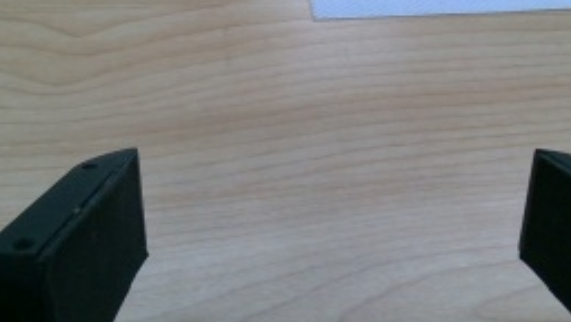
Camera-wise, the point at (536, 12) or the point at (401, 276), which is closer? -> point at (401, 276)
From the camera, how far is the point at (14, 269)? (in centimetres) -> 6.2
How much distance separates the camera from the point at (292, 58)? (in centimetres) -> 18.3
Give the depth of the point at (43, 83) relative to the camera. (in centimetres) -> 17.2
